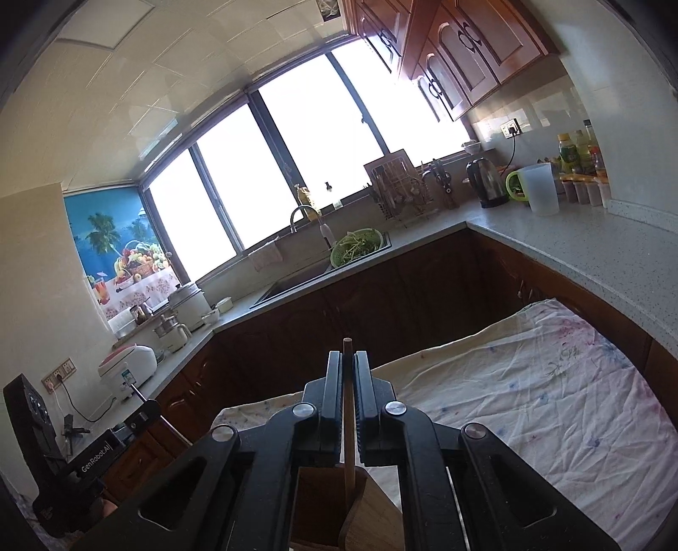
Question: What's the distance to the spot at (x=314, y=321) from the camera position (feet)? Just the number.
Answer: 4.1

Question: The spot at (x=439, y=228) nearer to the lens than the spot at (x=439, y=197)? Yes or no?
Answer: Yes

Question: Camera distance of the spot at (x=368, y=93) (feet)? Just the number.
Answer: 4.8

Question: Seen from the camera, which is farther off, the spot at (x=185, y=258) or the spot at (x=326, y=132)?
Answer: spot at (x=185, y=258)

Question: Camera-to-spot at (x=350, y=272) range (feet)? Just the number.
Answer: 3.8

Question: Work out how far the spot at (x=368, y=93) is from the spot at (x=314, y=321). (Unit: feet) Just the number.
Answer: 5.2

